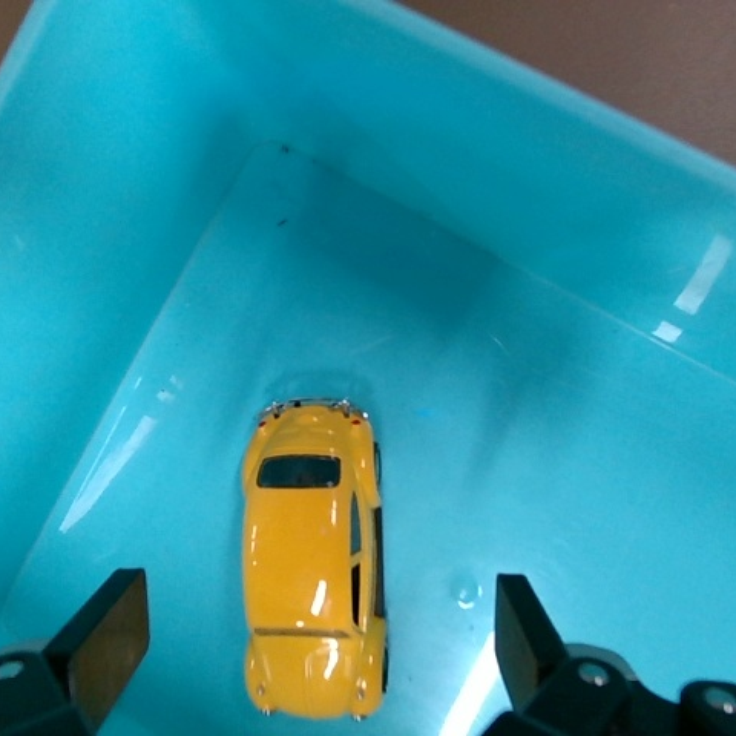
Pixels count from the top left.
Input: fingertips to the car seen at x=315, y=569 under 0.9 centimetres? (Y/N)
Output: N.
